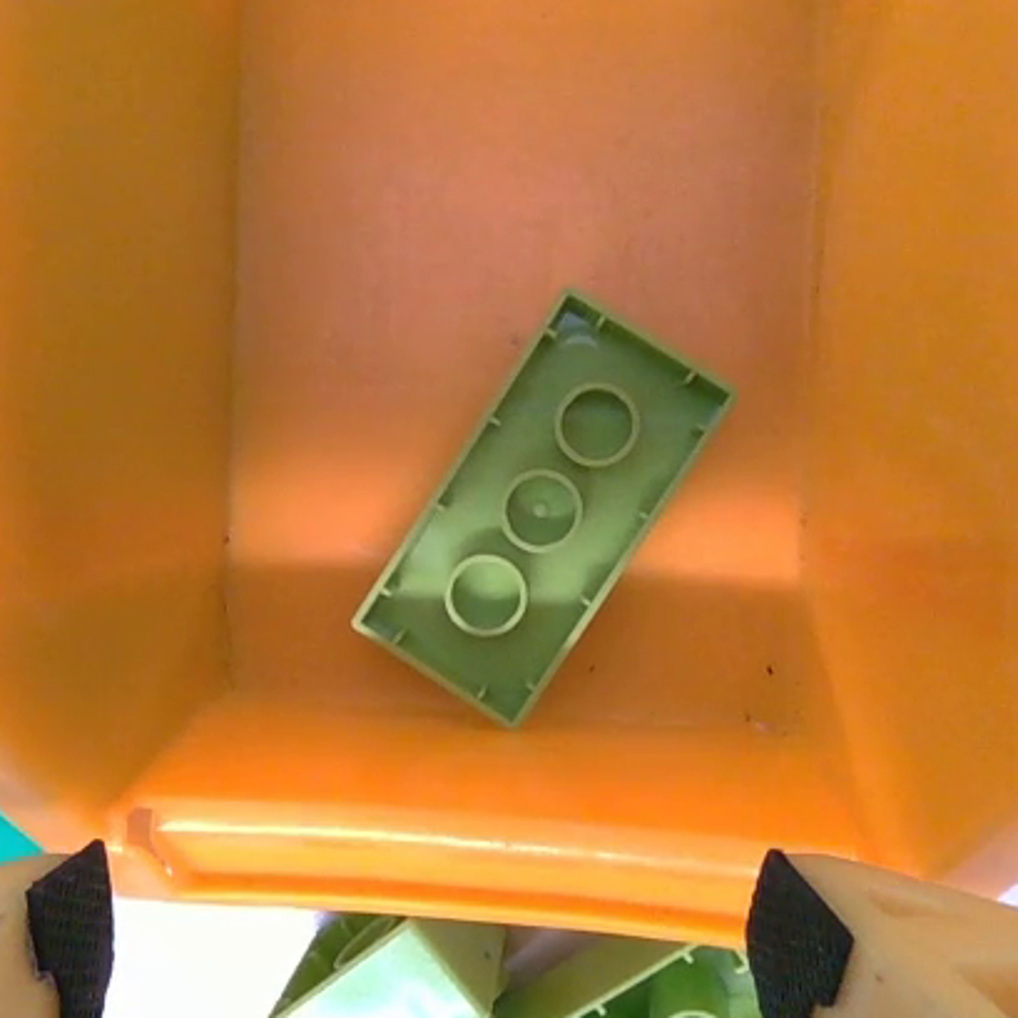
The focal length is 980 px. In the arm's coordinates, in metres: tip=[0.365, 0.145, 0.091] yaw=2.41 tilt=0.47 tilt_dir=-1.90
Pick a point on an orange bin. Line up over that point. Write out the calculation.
Orange bin: at (446, 822)
Where the gripper would land: (484, 781)
Error right in the image ≈ -0.004 m
Error up in the image ≈ -0.004 m
Image right, in the arm's axes = (cos(yaw), sin(yaw)) = (cos(2.41), sin(2.41)) = (-0.744, 0.668)
Image up, in the arm's axes = (-sin(yaw), cos(yaw)) = (-0.668, -0.744)
Move = error right · image right + error up · image up = -0.004 · (-0.744, 0.668) + (-0.004) · (-0.668, -0.744) = (0.006, 0.000) m
Goal = tip + move = (0.365, 0.145) + (0.006, 0.000) = (0.371, 0.145) m
Length of the move = √(0.006² + 0.000²) = 0.006 m
Lined up before moving (within 0.02 m)? 0.006 < 0.02, so yes
